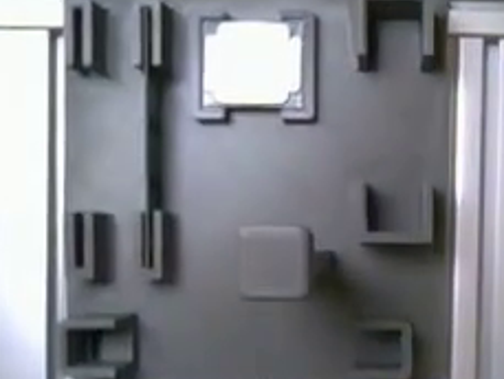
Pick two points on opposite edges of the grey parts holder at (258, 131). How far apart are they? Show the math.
Actual size ≈ 20.7 cm
Edges: (67, 186), (450, 186)
Size in the image = 450 − 67 = 383 px
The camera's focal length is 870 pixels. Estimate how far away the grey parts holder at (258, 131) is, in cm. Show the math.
Distance from the camera = focal length × actual size / size in the image = 870 × 20.7 / 383 = 47.0 cm
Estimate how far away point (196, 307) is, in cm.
47.2
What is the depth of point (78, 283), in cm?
46.9
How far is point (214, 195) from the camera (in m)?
0.469
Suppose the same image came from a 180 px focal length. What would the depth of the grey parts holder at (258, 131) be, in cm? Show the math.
Distance from the camera = focal length × actual size / size in the image = 180 × 20.7 / 383 = 9.7 cm
